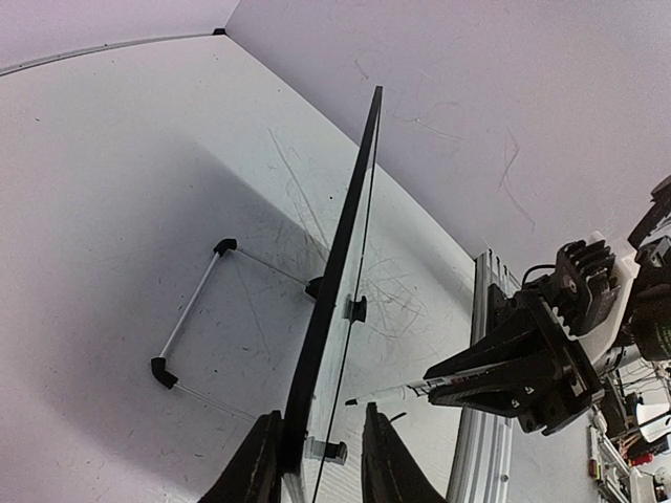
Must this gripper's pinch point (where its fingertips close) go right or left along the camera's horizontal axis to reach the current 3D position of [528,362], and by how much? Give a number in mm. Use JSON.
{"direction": "right", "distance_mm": 124}

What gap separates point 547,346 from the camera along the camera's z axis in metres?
0.191

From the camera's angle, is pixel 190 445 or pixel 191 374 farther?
pixel 191 374

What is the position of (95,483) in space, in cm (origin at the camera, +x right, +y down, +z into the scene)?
(-15.0, 15.5, 16.2)

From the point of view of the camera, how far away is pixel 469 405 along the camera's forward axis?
206 mm

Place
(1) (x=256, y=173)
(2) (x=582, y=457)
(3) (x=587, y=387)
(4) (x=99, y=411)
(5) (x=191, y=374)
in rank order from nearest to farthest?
(3) (x=587, y=387) < (4) (x=99, y=411) < (5) (x=191, y=374) < (1) (x=256, y=173) < (2) (x=582, y=457)

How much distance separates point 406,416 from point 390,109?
0.531 m

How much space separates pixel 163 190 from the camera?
336mm

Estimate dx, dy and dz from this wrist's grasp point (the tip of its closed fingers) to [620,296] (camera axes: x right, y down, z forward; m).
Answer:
(0.154, -0.025, 0.049)

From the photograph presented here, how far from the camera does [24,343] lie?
0.181 meters

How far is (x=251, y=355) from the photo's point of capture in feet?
0.963

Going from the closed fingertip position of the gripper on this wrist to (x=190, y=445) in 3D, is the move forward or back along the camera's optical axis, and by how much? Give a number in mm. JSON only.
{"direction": "forward", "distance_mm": 124}

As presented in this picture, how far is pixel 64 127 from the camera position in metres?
0.294

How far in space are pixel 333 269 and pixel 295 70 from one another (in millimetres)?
662

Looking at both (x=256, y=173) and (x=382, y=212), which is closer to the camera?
(x=256, y=173)

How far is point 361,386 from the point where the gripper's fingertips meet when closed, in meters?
0.272

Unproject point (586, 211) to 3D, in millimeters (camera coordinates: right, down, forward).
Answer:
(519, -68, 581)

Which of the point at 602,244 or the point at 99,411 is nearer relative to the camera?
the point at 602,244

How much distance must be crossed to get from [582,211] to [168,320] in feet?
2.378

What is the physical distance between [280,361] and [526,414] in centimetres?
21.0

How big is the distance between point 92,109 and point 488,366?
17.97 inches

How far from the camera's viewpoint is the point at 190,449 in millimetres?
217

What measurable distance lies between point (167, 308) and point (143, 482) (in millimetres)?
140

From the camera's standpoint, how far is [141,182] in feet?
1.060

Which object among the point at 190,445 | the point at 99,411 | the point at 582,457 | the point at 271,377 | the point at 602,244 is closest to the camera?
the point at 602,244

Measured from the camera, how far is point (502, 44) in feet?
1.657

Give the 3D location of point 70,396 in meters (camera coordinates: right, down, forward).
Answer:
(-0.174, 0.103, 0.185)
